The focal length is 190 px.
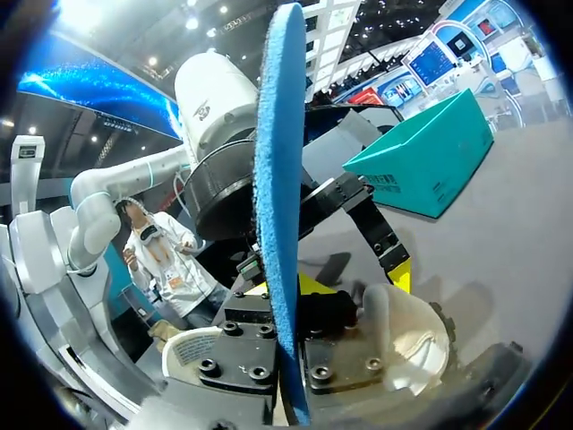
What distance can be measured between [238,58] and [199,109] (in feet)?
20.025

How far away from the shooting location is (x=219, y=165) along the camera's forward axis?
8.9 centimetres

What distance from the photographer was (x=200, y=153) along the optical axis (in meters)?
0.153

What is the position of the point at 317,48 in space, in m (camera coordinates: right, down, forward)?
(0.947, -5.586, 4.970)

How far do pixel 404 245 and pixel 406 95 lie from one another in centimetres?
741.1

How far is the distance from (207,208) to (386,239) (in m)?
0.115

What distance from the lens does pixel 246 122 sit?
0.499 feet

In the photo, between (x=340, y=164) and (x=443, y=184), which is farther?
(x=340, y=164)

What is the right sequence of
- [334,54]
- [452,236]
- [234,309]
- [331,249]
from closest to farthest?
[234,309]
[452,236]
[331,249]
[334,54]

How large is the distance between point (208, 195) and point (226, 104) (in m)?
0.105

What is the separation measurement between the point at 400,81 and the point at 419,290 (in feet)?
25.358

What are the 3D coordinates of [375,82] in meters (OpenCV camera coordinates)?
(3.088, -4.497, 5.338)

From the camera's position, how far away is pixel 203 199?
3.43 inches

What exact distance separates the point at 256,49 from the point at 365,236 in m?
6.300

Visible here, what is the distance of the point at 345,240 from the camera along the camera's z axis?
0.454 metres

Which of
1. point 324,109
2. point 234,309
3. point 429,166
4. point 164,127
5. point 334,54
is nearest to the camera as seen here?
point 234,309

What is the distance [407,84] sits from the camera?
489.5 centimetres

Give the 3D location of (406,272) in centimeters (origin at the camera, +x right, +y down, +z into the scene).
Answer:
(8.4, 4.8, 11.4)

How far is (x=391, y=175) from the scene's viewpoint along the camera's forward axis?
32.2cm

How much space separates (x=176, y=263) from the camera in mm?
1071

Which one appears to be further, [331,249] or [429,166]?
[331,249]

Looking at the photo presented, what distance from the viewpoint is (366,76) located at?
5567 mm

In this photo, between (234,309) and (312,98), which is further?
(312,98)
